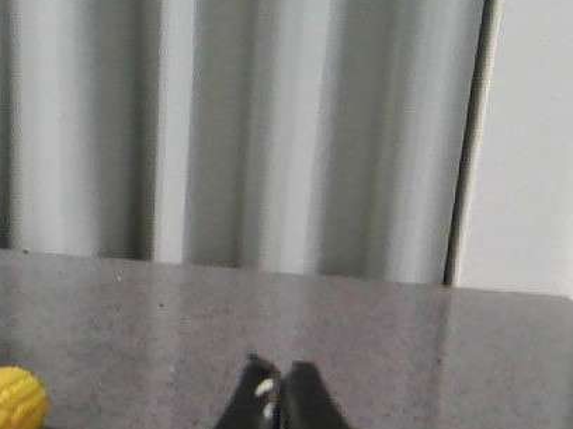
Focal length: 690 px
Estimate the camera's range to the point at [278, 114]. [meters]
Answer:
~0.688 metres.
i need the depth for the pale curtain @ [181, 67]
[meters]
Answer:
~0.668 metres.
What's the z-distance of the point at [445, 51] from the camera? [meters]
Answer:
~0.674 metres.
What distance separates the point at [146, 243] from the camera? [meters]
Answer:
~0.725 metres.
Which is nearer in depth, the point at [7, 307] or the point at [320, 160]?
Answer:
The point at [7, 307].
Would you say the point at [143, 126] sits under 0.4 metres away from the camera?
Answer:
No.
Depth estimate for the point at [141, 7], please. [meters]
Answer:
~0.693 metres.
